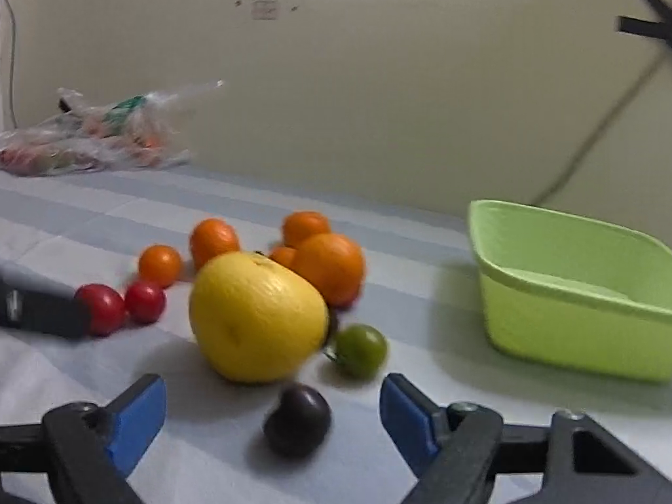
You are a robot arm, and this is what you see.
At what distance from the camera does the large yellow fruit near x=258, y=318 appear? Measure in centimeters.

20.8cm

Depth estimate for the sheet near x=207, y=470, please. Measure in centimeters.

18.1cm

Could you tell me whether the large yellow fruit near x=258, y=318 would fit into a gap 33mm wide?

no

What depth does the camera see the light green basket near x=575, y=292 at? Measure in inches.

7.9in

